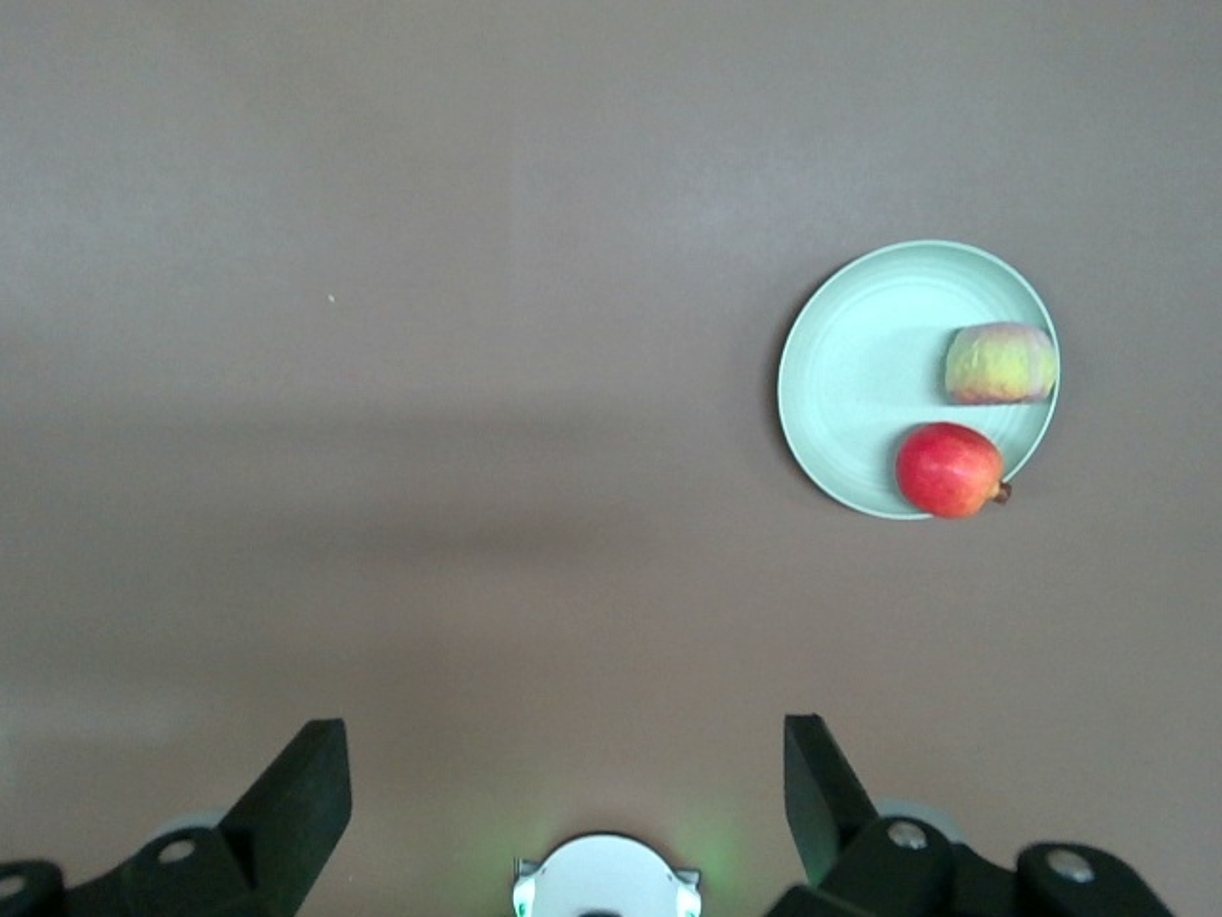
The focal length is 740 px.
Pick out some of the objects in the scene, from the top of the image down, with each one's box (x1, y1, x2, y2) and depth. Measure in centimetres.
- light green plate: [779, 241, 1060, 520]; 61.3 cm
- red pomegranate: [895, 422, 1010, 518]; 57.1 cm

